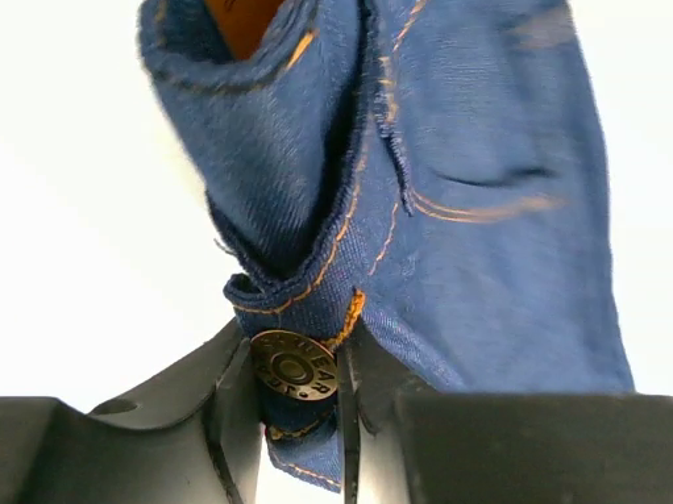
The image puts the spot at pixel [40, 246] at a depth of 19.4 cm.
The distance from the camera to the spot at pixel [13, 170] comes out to 17.5 cm.
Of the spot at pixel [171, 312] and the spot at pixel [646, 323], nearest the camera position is the spot at pixel [171, 312].
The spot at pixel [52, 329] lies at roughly 21.7 cm from the camera.
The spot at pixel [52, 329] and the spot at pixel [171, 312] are 5.0 cm apart.
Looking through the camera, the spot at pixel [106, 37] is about 16.2 cm away.
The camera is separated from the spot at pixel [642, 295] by 37.0 cm.
